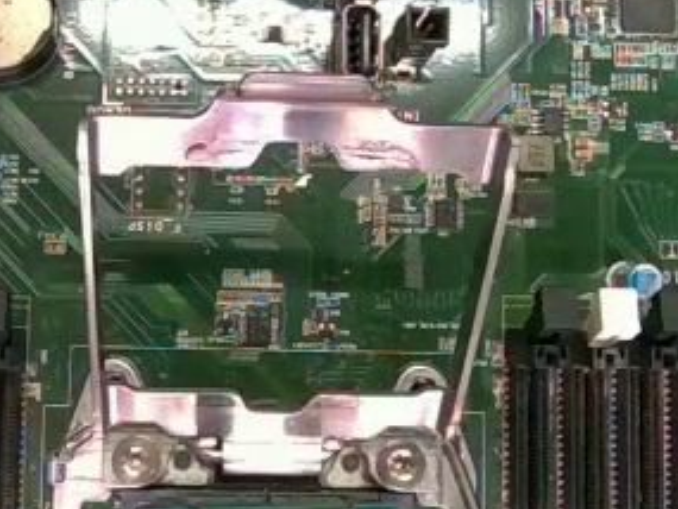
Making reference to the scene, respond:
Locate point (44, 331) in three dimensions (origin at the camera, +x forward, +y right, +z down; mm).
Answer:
(166, -53, 14)

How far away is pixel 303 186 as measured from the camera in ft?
0.576

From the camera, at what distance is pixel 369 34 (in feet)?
0.557

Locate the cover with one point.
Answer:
[298, 124]

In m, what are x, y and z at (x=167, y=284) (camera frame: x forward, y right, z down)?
(0.170, -0.031, 0.005)

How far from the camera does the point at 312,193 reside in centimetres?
17.6

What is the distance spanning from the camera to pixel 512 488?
0.574ft

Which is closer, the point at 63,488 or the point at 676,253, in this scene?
the point at 63,488

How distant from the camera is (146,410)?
164 mm

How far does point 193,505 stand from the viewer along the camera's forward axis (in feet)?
0.532

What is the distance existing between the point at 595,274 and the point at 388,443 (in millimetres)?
51

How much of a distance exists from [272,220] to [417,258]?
2.8cm

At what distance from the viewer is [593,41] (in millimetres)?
187

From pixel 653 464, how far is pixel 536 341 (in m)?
0.033

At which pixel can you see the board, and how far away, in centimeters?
[250,310], 17.2 centimeters

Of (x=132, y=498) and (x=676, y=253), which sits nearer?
(x=132, y=498)

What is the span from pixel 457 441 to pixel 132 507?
59 mm

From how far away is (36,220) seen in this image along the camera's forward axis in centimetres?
16.7
